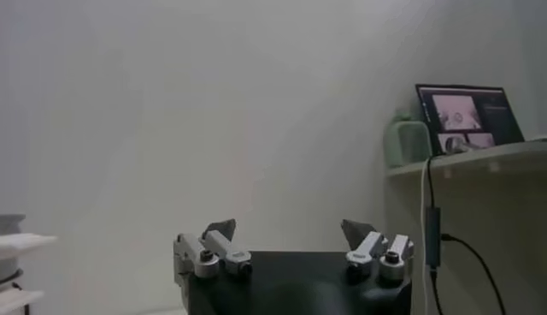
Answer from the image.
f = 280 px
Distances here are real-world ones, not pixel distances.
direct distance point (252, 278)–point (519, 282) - 44.7 in.
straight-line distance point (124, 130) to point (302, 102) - 18.3 in.
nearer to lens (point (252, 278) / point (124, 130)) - Point (252, 278).
